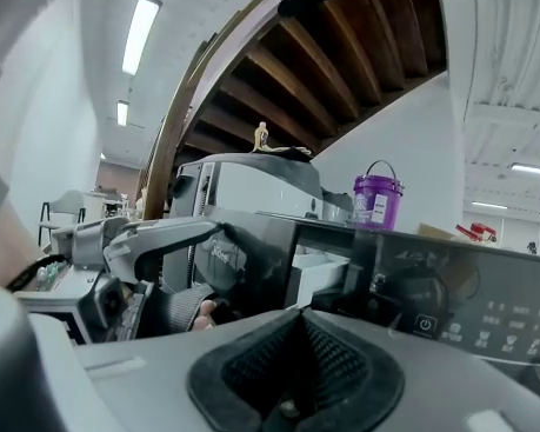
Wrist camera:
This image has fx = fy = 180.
Depth to pixel (352, 66), please. I need it in millimetres. No need to be exact. Don't use digits.
one thousand forty-five millimetres
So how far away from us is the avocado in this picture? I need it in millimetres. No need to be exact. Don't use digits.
no avocado in this image
Tell me how far into the scene the purple bucket sits, measured from the camera. I need it in millimetres. No need to be exact. Don't use digits.
four hundred fifty-six millimetres
How far is pixel (361, 99) from where the picture was taken? I need it in millimetres. No need to be exact. Don't use digits.
one thousand three hundred seventy-seven millimetres
